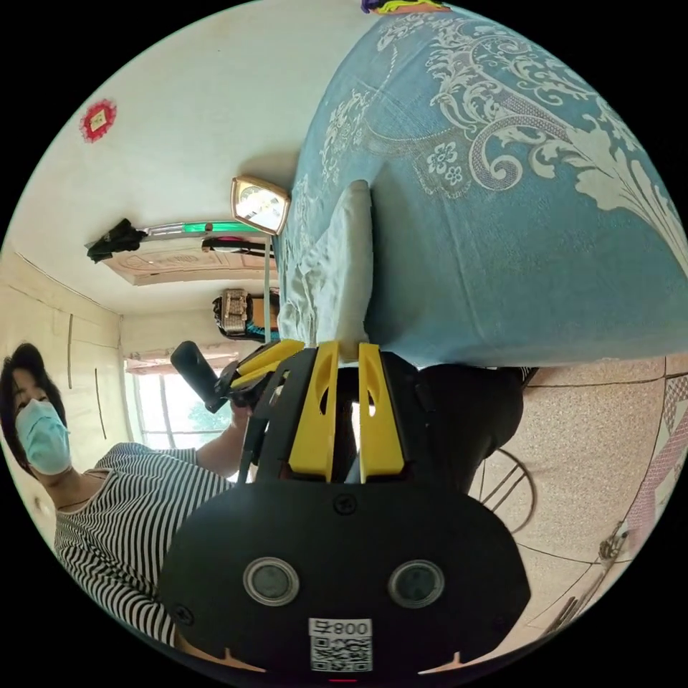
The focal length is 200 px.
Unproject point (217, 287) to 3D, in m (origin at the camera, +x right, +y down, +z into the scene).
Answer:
(-1.646, -0.783, 2.186)

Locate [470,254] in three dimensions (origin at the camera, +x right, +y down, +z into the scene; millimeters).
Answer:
(91, -70, 122)

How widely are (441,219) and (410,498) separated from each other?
192mm

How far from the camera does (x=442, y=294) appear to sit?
0.151 m

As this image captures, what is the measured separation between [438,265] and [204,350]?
348.5 cm

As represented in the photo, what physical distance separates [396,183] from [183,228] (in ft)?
5.382

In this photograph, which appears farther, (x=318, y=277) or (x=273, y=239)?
(x=273, y=239)

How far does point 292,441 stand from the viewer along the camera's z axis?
0.066 meters

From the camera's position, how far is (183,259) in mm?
1393

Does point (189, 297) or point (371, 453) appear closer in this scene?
point (371, 453)

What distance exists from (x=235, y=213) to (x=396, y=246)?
1.336m

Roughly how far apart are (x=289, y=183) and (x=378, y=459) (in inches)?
51.39

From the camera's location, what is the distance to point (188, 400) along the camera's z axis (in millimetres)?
2771

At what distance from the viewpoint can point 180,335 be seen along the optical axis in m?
2.585

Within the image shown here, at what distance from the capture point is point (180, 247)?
1.155 m

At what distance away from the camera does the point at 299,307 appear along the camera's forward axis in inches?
22.95

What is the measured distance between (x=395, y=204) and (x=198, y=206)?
142.9 cm

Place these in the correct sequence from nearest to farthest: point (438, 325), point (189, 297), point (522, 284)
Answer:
point (522, 284) → point (438, 325) → point (189, 297)

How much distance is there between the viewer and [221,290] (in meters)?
2.294

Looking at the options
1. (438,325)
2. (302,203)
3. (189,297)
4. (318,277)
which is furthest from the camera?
(189,297)

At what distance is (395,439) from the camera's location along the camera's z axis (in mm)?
67

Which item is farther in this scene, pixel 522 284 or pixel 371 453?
pixel 522 284

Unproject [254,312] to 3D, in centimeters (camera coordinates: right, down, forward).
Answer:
(-123.5, -49.0, 251.4)
